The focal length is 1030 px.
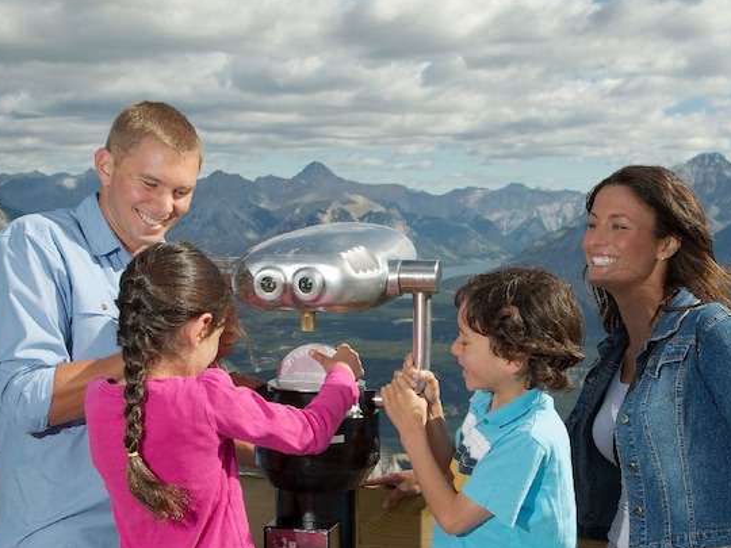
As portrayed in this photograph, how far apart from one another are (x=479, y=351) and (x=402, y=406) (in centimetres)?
21

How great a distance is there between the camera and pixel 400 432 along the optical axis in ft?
7.02

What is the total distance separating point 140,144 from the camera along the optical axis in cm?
240

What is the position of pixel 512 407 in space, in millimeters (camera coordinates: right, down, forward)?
(317, 290, 2208)

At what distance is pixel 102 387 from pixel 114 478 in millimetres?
189

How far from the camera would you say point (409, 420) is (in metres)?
2.14

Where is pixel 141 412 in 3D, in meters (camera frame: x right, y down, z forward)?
(-0.45, 0.28, 2.04)

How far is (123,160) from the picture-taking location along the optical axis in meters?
2.42

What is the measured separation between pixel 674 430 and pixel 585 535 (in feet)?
1.52

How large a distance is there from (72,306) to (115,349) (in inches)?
5.6

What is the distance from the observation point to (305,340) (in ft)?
8.30

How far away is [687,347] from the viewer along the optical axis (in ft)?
7.08

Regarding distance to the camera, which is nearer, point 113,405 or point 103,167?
point 113,405

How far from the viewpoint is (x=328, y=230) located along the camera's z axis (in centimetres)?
237

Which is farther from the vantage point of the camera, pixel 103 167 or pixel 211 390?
pixel 103 167

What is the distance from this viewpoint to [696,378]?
2.15m

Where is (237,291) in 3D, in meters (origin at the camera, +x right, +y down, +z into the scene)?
(-0.28, 0.04, 2.28)

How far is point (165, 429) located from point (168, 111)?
0.81 m

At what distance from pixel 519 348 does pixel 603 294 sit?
1.53 ft

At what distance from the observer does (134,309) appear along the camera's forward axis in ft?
6.85
